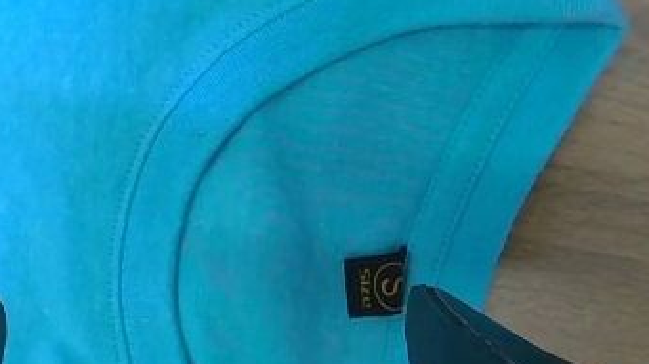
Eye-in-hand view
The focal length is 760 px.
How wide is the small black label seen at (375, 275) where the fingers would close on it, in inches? Approximately 0.6 inches.
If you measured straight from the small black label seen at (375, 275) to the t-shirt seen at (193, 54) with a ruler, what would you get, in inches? Approximately 3.0 inches.
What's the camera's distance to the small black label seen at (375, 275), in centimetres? Approximately 20.1 centimetres.
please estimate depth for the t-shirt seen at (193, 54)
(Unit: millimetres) Approximately 199 millimetres.
